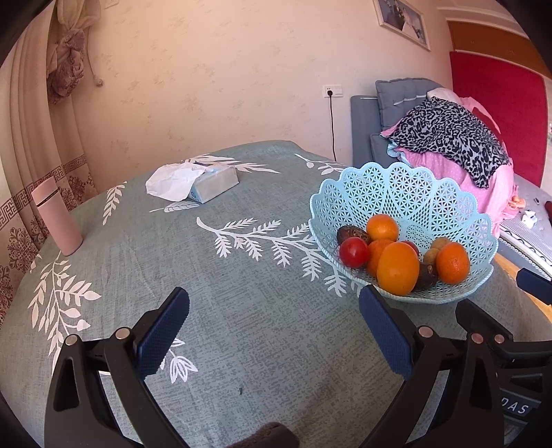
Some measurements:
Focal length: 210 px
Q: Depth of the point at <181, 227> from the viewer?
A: 30.5 centimetres
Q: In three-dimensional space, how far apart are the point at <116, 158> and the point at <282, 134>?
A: 96.7 centimetres
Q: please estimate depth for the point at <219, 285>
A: 21.2 centimetres
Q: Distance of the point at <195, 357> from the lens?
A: 14.7 centimetres
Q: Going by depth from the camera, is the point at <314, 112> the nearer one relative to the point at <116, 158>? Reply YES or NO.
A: NO
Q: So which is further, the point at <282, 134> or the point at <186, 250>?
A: the point at <282, 134>
